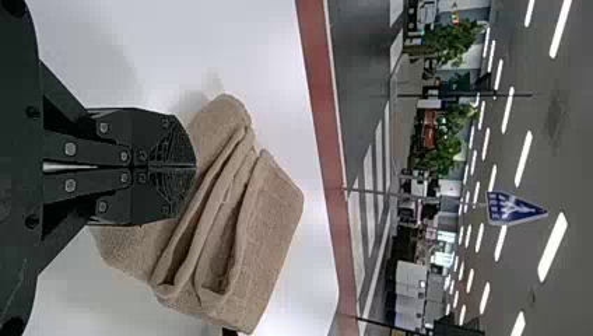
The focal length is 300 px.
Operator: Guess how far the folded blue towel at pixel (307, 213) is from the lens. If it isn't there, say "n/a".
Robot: n/a
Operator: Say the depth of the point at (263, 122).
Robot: 0.41m
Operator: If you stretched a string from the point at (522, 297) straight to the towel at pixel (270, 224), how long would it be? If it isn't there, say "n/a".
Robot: 6.46m
